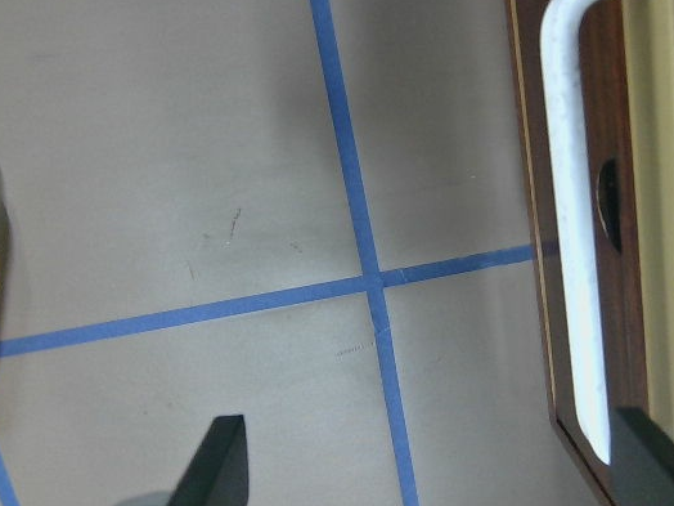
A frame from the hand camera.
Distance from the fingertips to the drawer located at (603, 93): 12.8 cm.
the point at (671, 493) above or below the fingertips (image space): Below.
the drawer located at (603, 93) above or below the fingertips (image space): Above.
